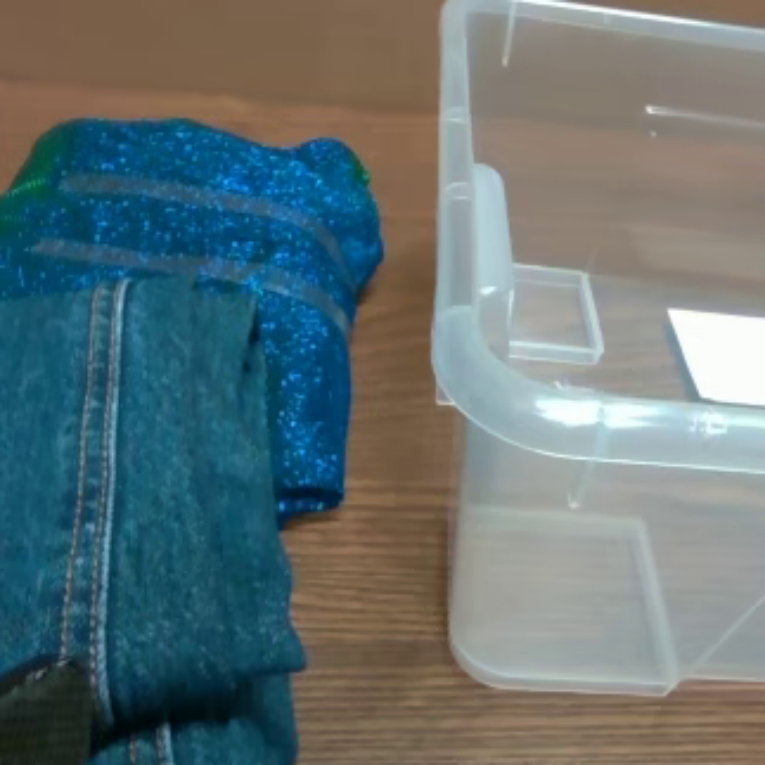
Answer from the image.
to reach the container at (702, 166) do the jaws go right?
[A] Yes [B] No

[A]

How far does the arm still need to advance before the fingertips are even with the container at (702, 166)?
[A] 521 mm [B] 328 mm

[B]

